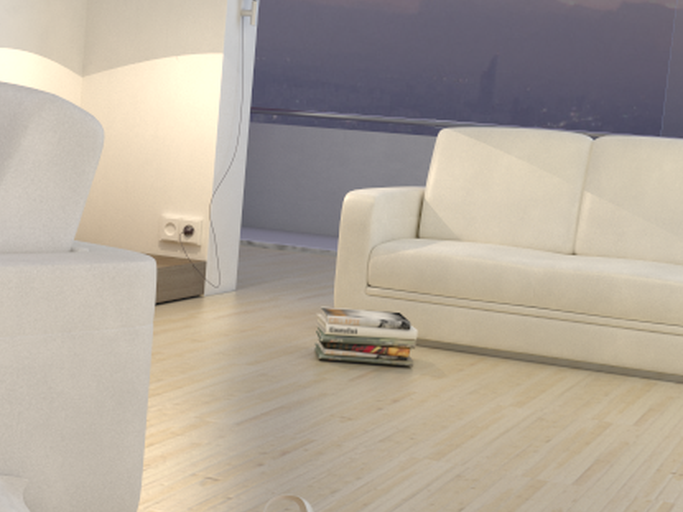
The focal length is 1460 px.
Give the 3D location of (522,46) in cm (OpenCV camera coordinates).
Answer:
(166, -194, 1397)

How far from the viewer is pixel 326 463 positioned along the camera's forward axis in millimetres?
3579

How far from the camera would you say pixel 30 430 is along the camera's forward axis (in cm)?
225

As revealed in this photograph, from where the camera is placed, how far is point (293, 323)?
597 cm

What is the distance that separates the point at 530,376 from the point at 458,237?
3.50 ft

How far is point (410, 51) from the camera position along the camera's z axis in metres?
13.6

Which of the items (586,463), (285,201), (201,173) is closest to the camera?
(586,463)

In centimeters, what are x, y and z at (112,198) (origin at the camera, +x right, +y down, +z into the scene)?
(-106, -27, 670)

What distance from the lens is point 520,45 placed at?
1397 cm

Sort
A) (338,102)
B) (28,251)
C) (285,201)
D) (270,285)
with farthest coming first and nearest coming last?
(338,102), (285,201), (270,285), (28,251)

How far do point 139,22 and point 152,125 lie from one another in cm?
47

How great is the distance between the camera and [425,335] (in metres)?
5.63

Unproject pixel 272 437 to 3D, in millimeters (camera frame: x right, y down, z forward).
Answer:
(-181, 474, 3814)

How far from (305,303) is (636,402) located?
2109 millimetres

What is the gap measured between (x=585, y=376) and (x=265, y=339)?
3.79 feet

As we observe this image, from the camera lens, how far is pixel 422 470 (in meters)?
3.61

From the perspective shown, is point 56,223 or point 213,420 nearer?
point 56,223

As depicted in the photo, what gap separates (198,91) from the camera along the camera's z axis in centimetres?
652

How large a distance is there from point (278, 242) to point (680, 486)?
5770 mm

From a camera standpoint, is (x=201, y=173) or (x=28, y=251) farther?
(x=201, y=173)

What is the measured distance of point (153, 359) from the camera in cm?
481

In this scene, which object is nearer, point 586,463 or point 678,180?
point 586,463

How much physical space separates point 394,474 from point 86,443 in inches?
51.9
